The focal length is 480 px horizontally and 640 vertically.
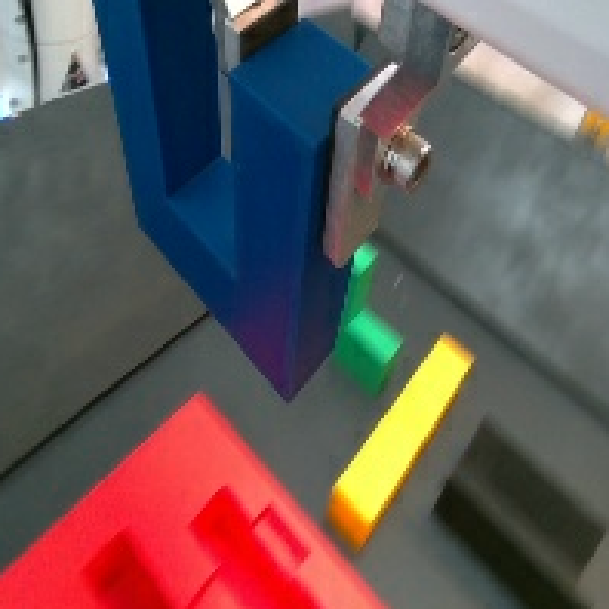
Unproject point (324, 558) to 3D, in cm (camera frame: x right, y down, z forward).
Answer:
(1.4, 13.7, 35.1)

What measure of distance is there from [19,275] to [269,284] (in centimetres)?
33.4

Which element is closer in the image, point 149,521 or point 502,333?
point 149,521

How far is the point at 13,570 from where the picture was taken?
301mm

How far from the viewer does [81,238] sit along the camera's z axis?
434 millimetres

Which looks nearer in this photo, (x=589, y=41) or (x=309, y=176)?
(x=589, y=41)

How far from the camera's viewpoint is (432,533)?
1.450 ft

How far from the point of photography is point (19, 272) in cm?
39.6

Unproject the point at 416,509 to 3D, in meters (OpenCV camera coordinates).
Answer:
(0.102, 0.141, 0.453)

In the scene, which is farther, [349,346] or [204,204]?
[349,346]

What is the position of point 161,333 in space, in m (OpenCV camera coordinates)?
(-0.147, 0.023, 0.488)

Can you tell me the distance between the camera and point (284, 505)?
36.8 cm

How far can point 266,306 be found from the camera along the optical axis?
0.543 ft

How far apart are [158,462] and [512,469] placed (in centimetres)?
32.4

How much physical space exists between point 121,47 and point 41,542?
269 millimetres

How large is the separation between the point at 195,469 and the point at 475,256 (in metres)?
0.42

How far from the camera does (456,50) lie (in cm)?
9.9

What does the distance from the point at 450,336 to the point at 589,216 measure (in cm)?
19.6

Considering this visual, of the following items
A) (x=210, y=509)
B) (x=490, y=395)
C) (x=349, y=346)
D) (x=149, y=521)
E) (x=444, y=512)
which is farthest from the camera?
(x=490, y=395)

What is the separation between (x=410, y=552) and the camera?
0.43 metres

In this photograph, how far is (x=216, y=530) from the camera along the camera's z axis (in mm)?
386

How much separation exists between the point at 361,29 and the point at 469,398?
1.460ft

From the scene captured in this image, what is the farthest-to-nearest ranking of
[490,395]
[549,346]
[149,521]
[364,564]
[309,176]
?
[549,346] → [490,395] → [364,564] → [149,521] → [309,176]
